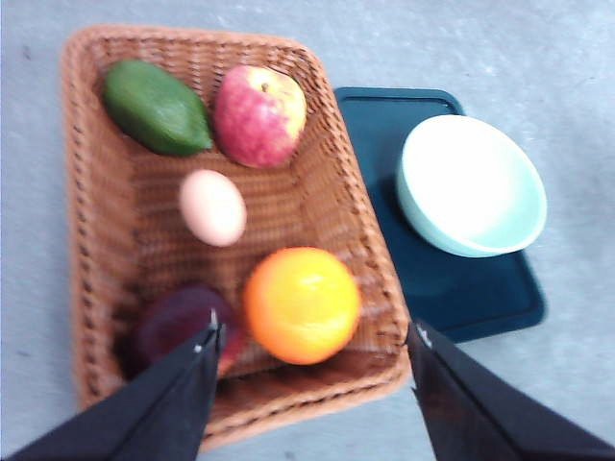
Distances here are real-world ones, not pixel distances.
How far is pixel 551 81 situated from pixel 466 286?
363 millimetres

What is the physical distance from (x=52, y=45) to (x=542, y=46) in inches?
23.96

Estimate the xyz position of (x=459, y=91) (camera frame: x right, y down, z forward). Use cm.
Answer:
(16.7, -16.5, 52.3)

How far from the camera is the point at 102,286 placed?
9.84 inches

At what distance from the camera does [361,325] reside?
1.019 feet

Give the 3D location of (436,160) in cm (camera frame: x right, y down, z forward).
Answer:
(11.5, -6.8, 43.2)

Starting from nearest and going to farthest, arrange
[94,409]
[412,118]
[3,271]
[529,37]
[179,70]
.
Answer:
[94,409]
[3,271]
[179,70]
[412,118]
[529,37]

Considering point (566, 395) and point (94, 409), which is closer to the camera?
point (94, 409)

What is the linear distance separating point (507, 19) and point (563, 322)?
442 mm

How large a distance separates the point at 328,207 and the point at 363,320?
3.66 inches

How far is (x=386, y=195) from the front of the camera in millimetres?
419

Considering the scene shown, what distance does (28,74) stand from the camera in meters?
0.358

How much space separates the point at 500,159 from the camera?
16.79 inches

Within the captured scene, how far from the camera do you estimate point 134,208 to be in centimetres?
32.3

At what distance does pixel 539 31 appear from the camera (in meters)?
0.640

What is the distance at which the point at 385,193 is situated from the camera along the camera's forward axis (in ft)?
1.378

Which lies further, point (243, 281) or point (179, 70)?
point (179, 70)

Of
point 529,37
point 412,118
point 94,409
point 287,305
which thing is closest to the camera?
point 94,409

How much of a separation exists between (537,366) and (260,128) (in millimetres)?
315

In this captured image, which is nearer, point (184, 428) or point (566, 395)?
point (184, 428)

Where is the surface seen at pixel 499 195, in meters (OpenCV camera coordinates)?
(0.174, -0.034, 0.426)

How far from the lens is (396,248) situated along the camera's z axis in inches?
15.54

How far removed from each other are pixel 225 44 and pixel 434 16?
1.115 feet
